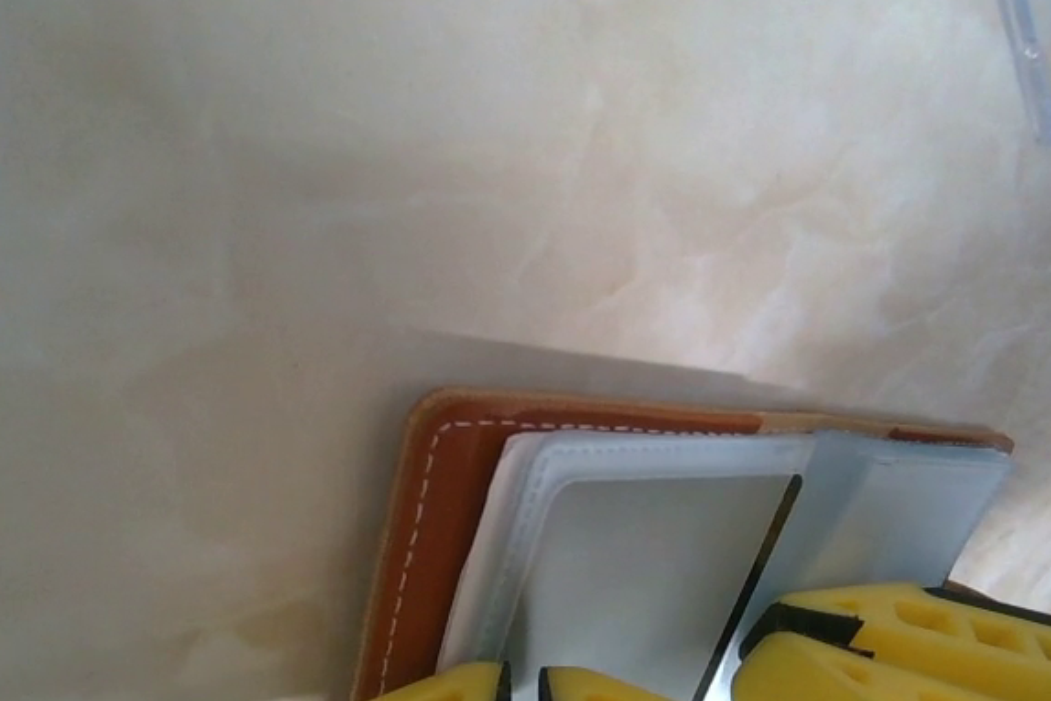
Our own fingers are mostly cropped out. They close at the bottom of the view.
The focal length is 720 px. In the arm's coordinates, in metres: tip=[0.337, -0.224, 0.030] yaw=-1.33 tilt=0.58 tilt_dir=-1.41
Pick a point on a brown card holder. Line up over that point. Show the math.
Brown card holder: pixel (462, 425)
Spot straight below the gripper: (513, 682)
Gap right in the image ≈ -0.005 m
Gap up in the image ≈ 0.038 m
Image right, in the arm's axes = (cos(yaw), sin(yaw)) = (cos(-1.33), sin(-1.33)) = (0.238, -0.971)
Image up, in the arm's axes = (-sin(yaw), cos(yaw)) = (0.971, 0.238)
Move = gap right × image right + gap up × image up = -0.005 × (0.238, -0.971) + 0.038 × (0.971, 0.238) = (0.036, 0.014) m
Target = tip + move = (0.337, -0.224) + (0.036, 0.014) = (0.373, -0.210) m
Distance to move = √(0.036² + 0.014²) = 0.039 m
Already lined up (within 0.02 m)? 0.039 ≥ 0.02, so no
